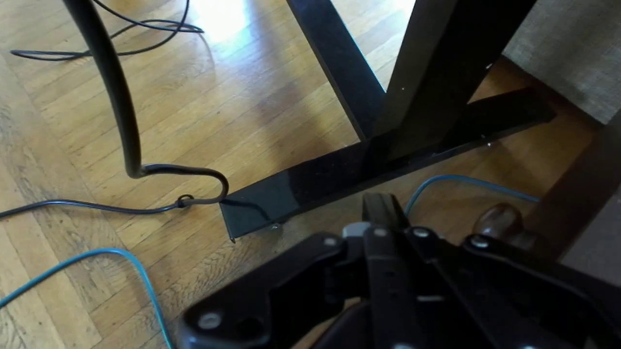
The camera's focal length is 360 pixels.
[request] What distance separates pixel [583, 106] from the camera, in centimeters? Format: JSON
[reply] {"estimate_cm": 73.2}
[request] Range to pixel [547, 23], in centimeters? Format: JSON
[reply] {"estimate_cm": 67.5}
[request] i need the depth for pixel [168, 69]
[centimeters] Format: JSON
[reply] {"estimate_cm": 82.9}
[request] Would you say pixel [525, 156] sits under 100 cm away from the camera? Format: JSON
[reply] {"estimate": true}
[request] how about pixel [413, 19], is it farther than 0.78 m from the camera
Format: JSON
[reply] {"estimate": false}
